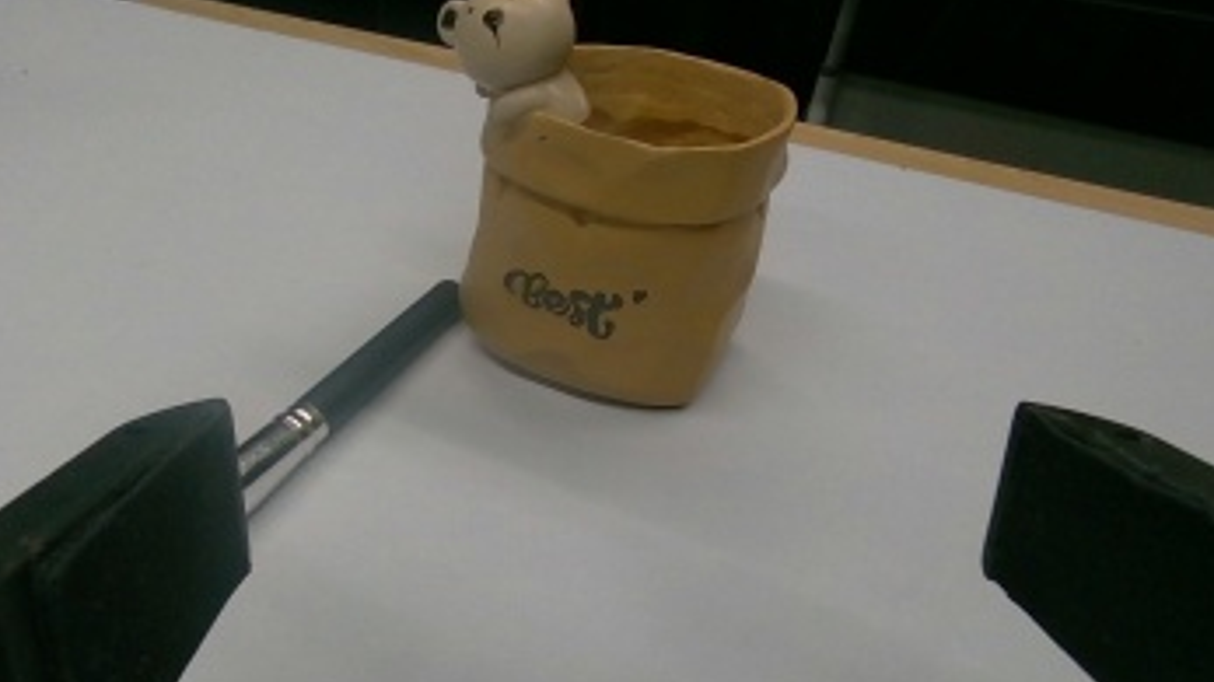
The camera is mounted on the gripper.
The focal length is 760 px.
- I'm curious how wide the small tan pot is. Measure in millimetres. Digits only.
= 71
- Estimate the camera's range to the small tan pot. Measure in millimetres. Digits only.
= 184
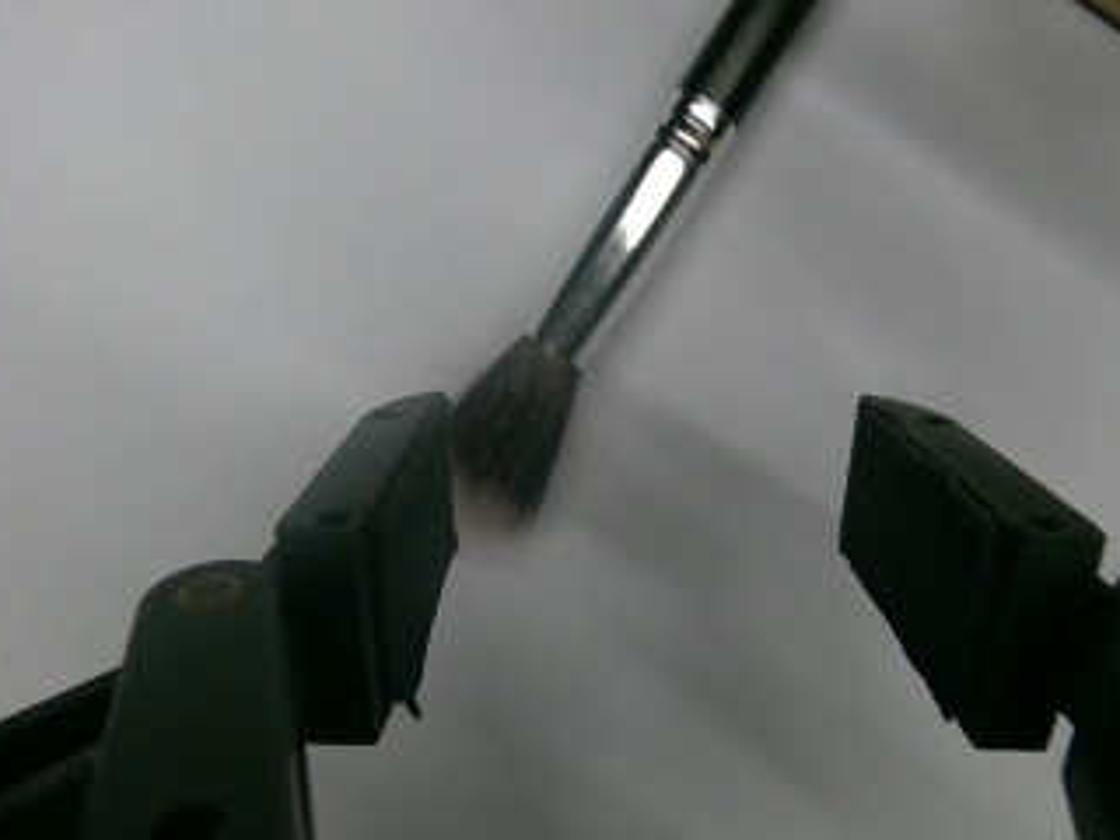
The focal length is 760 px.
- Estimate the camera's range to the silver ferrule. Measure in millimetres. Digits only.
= 122
